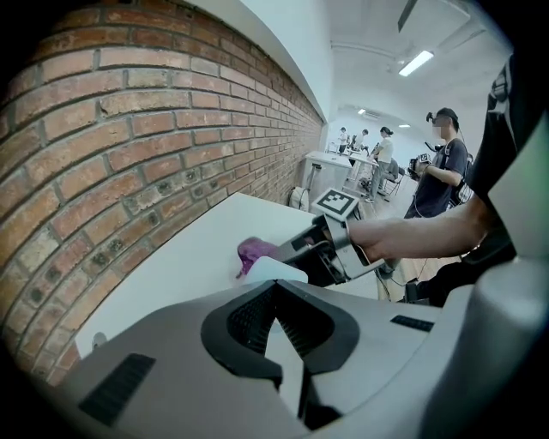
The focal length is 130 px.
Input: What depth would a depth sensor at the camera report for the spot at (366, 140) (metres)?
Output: 3.00
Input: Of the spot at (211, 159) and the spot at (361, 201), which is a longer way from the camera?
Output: spot at (361, 201)
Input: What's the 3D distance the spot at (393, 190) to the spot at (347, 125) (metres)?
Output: 2.28
